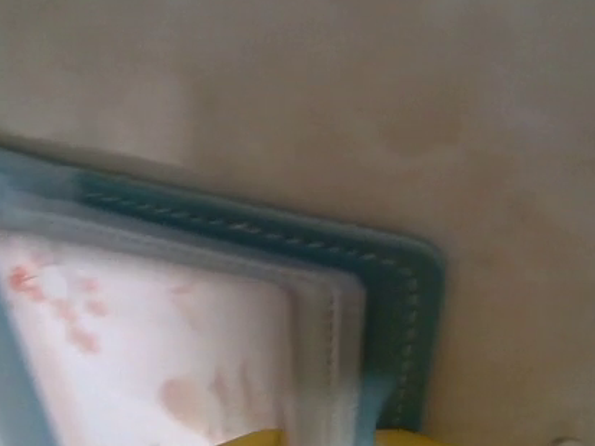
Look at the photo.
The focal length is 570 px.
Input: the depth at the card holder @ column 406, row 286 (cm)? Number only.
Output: 7.6
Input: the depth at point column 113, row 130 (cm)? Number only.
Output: 8.7
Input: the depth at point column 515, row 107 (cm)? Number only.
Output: 6.1
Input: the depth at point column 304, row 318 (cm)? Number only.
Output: 8.2
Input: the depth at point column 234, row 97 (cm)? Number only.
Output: 7.6
